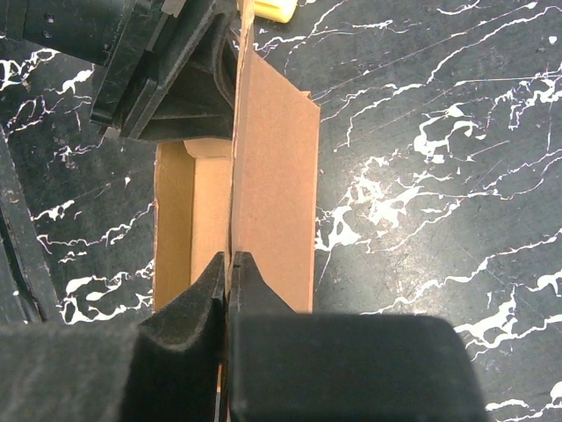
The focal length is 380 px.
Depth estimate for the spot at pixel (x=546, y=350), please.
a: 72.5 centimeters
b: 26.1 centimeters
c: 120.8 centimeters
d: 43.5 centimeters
b
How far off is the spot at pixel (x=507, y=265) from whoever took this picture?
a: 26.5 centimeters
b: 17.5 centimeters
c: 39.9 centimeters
a
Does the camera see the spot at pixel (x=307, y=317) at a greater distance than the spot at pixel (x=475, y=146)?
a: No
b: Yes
a
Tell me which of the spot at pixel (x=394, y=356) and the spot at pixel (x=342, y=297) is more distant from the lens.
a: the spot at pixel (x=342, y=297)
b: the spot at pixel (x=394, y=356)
a
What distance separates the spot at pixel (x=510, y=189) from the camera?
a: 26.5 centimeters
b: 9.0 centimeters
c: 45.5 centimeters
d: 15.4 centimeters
a
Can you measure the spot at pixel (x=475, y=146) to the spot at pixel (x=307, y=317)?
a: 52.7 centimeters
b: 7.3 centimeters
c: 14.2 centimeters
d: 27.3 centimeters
d
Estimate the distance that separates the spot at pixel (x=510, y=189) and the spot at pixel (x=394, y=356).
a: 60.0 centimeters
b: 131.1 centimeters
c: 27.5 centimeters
c
